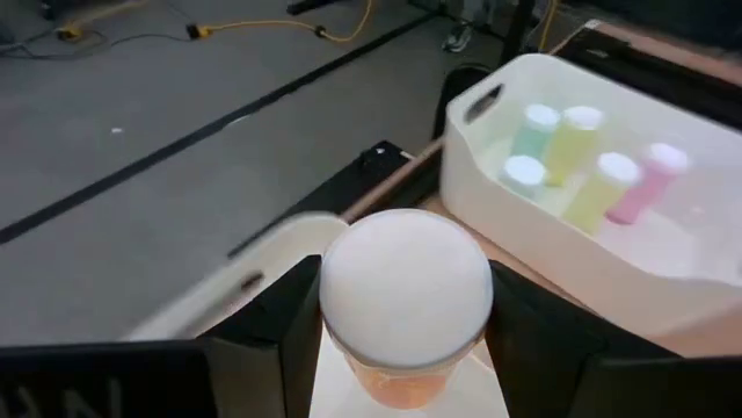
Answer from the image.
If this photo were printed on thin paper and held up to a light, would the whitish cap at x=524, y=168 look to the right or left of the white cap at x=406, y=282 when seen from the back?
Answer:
left
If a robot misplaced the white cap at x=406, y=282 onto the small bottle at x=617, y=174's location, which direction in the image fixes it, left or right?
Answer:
left
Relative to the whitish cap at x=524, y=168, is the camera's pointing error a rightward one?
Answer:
no
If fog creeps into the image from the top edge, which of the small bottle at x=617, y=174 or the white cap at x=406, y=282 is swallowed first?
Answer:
the small bottle
